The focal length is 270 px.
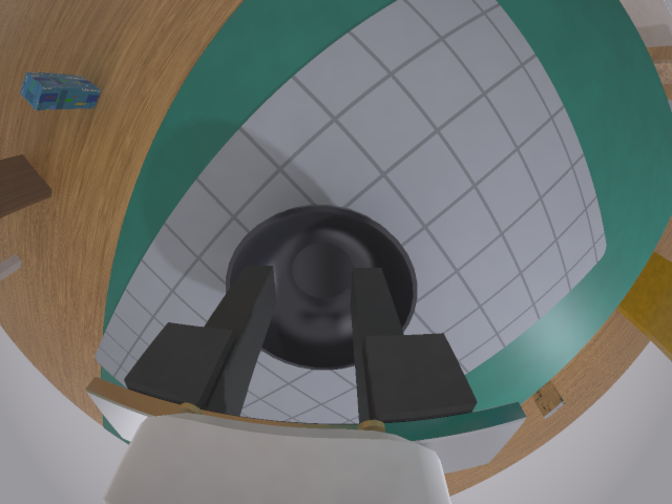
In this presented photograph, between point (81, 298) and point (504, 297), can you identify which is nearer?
point (504, 297)

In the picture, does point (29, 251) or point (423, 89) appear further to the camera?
point (29, 251)

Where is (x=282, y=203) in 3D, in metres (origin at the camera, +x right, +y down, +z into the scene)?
(-0.039, -0.035, 0.192)

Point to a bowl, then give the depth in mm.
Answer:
(321, 279), 212 mm

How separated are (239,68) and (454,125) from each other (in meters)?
0.159

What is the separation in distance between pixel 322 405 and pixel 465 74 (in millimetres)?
356

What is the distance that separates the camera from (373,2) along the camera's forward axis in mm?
133

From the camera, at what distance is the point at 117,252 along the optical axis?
20.8 centimetres

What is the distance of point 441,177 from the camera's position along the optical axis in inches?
7.23

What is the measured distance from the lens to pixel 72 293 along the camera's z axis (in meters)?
1.325

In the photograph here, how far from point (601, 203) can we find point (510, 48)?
0.614 feet

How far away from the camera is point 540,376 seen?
0.936ft

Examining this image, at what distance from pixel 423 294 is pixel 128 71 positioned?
1.532 meters

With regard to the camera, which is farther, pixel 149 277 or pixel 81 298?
pixel 81 298

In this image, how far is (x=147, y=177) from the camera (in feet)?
0.597

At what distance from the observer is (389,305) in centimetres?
9.3

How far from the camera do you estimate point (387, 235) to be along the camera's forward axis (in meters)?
0.151

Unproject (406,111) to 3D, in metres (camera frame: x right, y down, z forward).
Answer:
(0.049, -0.097, 0.166)
